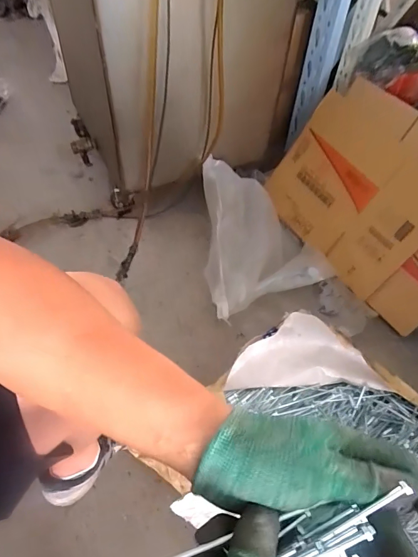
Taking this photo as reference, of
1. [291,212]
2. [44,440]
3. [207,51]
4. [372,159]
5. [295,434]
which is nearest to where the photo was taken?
[295,434]

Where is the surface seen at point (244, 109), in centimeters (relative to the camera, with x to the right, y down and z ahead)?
(9.4, -42.6, 116.1)

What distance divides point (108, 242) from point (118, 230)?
0.055m

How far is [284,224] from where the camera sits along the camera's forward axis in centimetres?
123.4

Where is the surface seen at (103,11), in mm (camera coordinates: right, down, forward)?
(-220, -519, 925)

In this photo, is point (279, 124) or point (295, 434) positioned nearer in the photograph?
point (295, 434)

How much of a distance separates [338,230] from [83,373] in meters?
0.988

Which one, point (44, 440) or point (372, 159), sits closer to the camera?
point (44, 440)

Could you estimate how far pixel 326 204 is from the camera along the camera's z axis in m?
1.133

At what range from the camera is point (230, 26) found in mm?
1034

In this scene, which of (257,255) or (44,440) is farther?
(257,255)

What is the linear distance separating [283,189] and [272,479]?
110.4cm

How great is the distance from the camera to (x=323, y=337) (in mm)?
706

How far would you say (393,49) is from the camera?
3.718 feet

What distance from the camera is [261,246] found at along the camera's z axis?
1.110m

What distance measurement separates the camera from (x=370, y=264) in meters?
1.027

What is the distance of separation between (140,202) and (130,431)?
1.004 metres

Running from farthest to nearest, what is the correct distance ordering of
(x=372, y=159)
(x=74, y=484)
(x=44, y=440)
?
1. (x=372, y=159)
2. (x=74, y=484)
3. (x=44, y=440)

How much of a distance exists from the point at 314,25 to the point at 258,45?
265 mm

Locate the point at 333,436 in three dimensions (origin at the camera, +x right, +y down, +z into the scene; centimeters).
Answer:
(8.0, 10.2, 22.4)

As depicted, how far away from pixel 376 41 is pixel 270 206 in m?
0.474

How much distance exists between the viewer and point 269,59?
1.104 metres

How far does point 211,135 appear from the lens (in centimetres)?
108.3
